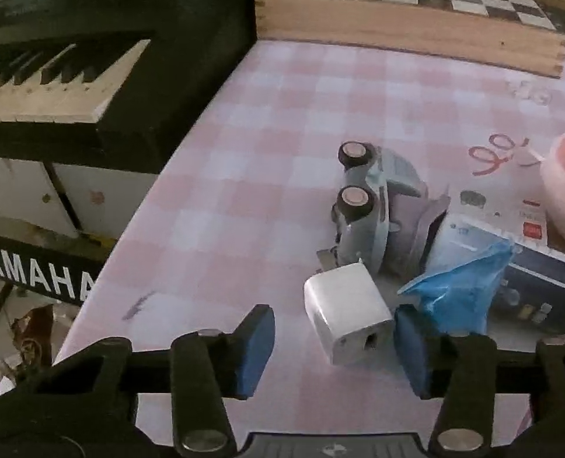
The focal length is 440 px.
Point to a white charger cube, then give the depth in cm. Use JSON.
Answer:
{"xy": [348, 318], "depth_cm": 15.3}

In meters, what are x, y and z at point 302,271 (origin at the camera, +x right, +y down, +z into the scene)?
(0.009, 0.020, 0.200)

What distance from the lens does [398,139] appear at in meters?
0.27

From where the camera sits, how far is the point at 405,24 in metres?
0.33

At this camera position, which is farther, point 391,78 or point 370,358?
point 391,78

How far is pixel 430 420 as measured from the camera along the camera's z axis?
0.15 metres

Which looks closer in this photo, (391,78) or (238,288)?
(238,288)

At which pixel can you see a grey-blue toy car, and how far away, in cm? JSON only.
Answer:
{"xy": [377, 207], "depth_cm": 17.1}

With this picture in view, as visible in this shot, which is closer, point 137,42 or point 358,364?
point 358,364

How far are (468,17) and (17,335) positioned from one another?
1.13 meters

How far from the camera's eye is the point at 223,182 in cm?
24.6

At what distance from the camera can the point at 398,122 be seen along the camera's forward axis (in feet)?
0.91

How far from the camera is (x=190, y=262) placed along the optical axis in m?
0.21

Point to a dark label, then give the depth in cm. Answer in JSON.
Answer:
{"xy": [540, 296], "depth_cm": 14.9}

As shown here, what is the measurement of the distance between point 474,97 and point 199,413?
12.11 inches

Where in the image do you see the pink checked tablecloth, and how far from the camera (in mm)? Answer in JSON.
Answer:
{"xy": [290, 126], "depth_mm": 280}

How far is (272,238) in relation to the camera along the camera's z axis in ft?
0.71

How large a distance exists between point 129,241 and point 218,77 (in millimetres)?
171

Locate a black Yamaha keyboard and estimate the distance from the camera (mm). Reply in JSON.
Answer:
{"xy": [56, 15], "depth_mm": 402}

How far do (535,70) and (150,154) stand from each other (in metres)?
0.33

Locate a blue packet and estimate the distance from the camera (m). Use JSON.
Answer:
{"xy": [464, 290], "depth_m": 0.144}

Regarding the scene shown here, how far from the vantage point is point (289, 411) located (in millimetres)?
156

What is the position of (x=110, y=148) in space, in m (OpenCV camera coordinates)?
(-0.124, -0.055, 0.291)
